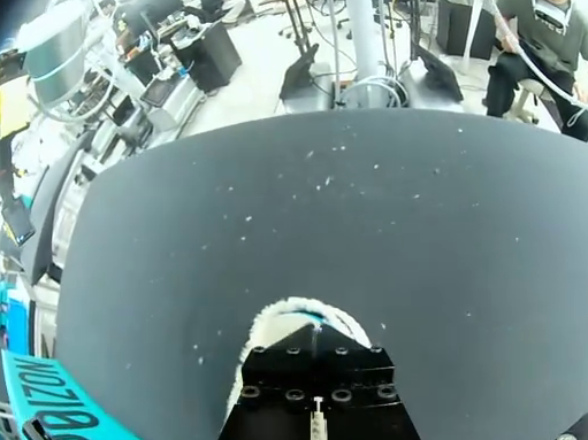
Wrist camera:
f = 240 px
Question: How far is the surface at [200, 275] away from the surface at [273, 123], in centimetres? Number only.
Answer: 18.0

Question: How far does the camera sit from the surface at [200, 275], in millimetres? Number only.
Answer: 206

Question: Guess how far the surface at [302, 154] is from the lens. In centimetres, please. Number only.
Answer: 22.9

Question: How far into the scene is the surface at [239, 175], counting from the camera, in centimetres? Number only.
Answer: 24.2

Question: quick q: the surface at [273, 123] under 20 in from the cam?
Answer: Yep

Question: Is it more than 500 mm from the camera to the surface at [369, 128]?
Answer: Nope

